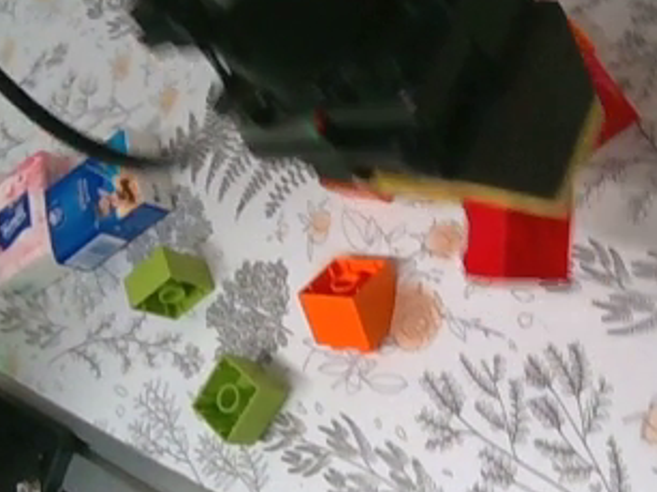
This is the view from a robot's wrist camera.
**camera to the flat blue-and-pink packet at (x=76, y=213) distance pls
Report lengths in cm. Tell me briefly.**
50.3 centimetres or so.

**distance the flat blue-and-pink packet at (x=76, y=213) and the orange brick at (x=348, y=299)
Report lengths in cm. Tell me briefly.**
Roughly 21.1 centimetres.

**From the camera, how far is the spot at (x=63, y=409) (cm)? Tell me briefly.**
About 51.0 centimetres.

